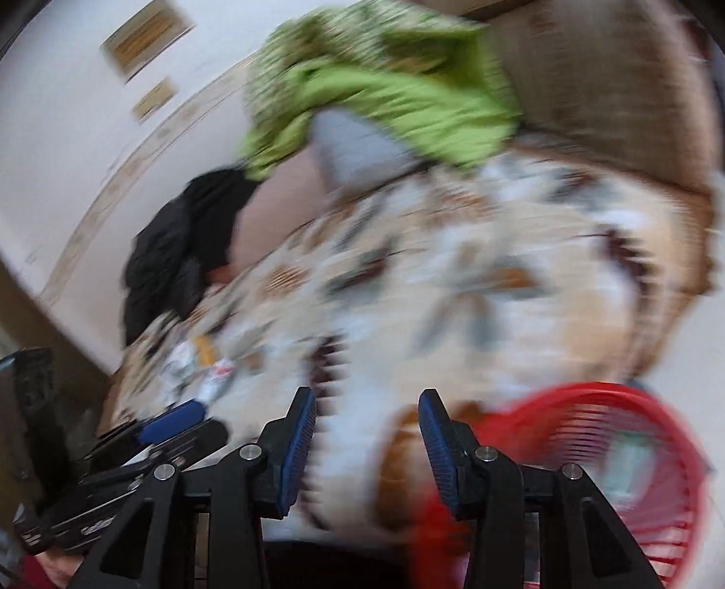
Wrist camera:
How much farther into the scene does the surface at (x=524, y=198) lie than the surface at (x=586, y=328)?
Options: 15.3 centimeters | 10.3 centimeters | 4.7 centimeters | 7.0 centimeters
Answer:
15.3 centimeters
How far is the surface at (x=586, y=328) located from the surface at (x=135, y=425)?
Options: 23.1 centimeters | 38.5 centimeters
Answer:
38.5 centimeters
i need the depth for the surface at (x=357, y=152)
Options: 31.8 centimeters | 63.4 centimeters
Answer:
63.4 centimeters
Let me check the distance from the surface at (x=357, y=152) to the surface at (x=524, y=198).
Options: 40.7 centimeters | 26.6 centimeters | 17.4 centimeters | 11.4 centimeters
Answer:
40.7 centimeters
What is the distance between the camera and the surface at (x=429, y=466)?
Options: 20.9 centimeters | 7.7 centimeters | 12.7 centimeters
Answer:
20.9 centimeters
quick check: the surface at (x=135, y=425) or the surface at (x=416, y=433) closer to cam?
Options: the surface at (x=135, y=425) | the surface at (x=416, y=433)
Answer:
the surface at (x=135, y=425)
